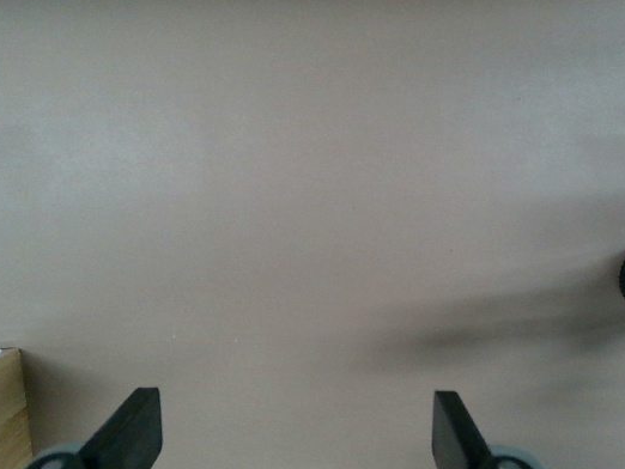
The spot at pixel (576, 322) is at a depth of 22.1 inches.
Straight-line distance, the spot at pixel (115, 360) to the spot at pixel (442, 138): 19.2 inches.
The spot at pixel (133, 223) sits 22.5 inches from the camera.
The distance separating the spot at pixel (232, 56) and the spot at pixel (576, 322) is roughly 20.9 inches.
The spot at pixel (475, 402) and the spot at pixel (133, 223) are 18.9 inches apart.
